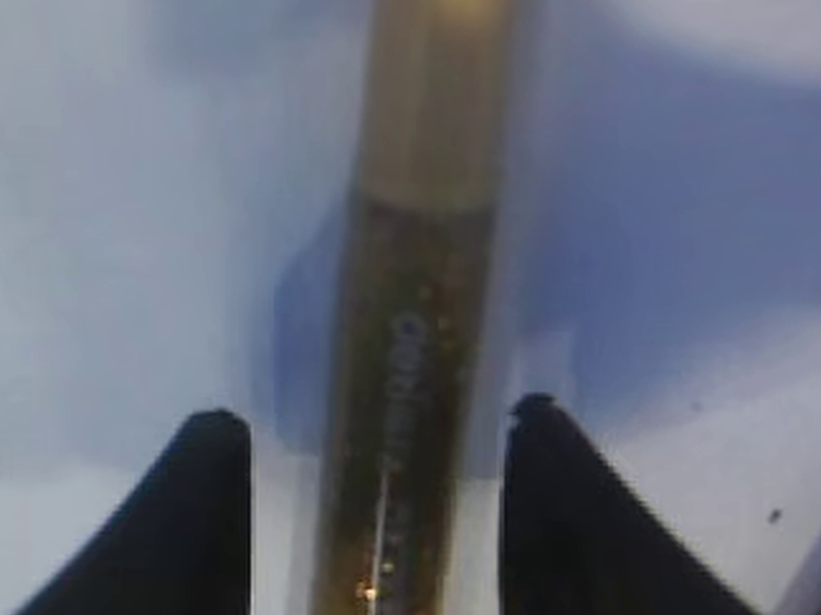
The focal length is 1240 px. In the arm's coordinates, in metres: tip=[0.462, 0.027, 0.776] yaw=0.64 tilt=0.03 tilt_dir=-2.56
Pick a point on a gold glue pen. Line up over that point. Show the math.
Gold glue pen: at (419, 337)
Going straight down, the gripper lands at: (379, 483)
Offset right in the image: about 0.003 m
Offset up in the image: about 0.016 m
Image right, in the arm's axes = (cos(yaw), sin(yaw)) = (cos(0.64), sin(0.64)) = (0.802, 0.597)
Image up, in the arm's axes = (-sin(yaw), cos(yaw)) = (-0.597, 0.802)
Move = offset right * image right + offset up * image up = 0.003 * (0.802, 0.597) + 0.016 * (-0.597, 0.802) = (-0.007, 0.015) m
New position = tip + move = (0.462, 0.027) + (-0.007, 0.015) = (0.455, 0.042) m
Length of the move = sqrt((-0.007)^2 + 0.015^2) = 0.017 m
Lined up before moving (within 0.02 m)? 0.017 < 0.02, so yes
